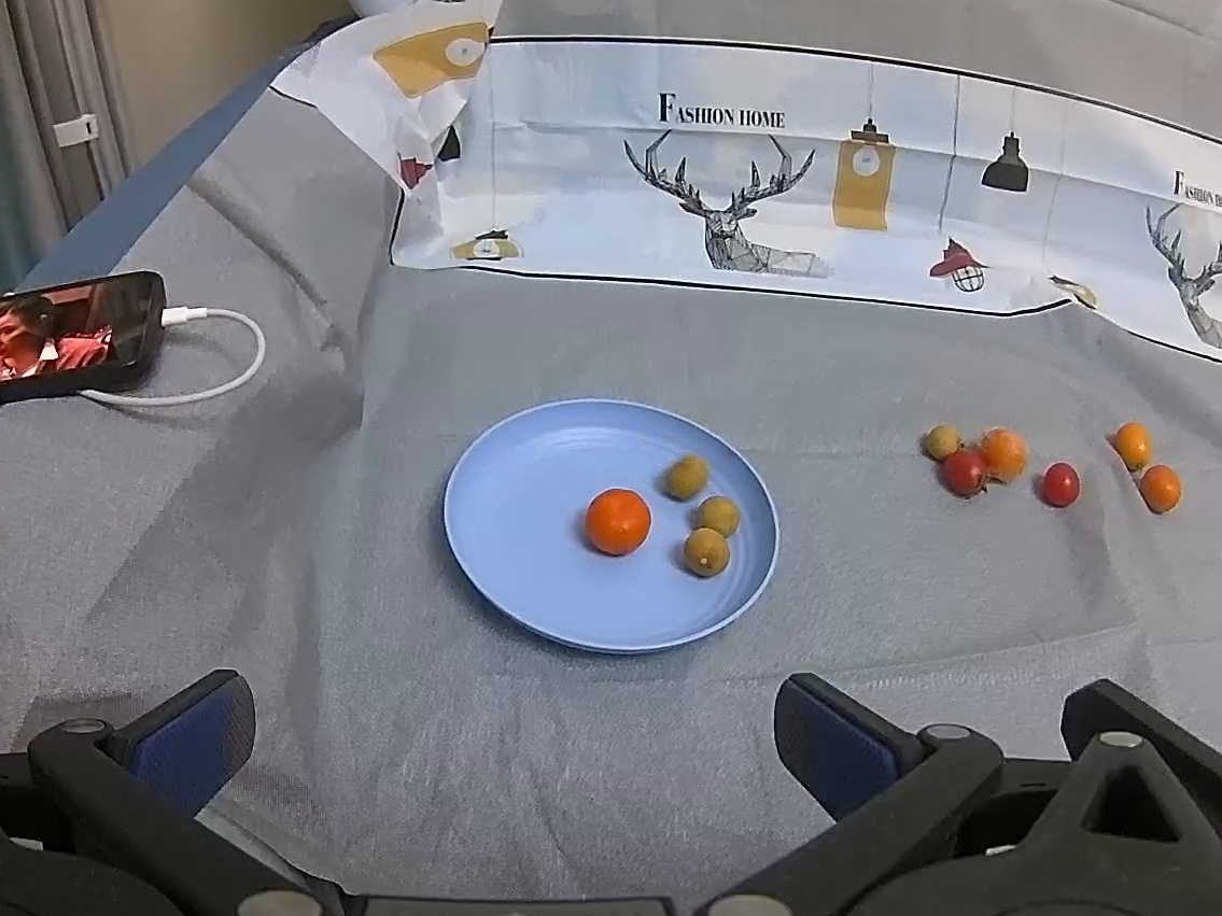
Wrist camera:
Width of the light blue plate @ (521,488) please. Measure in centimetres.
Around 19.2 centimetres
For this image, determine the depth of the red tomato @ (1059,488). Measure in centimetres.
Around 48.2 centimetres
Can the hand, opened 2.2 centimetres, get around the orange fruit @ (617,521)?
No
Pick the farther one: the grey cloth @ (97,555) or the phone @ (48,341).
The phone
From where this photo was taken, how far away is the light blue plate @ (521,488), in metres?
Around 0.486 metres
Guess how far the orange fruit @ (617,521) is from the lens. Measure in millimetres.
Around 444 millimetres
